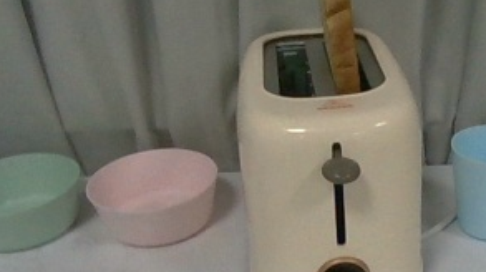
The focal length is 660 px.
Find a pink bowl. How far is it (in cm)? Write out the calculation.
Pixel: (151, 196)
Opposite edges: (88, 198), (213, 198)
Span in the image = 213 - 88 = 125 px
Real span ≈ 11.2 cm
Distance from the camera = focal length × real span / span in the image = 660 × 11.2 / 125 = 59.1 cm
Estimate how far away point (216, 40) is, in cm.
60.2
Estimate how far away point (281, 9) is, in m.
0.591
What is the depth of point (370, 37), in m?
0.569
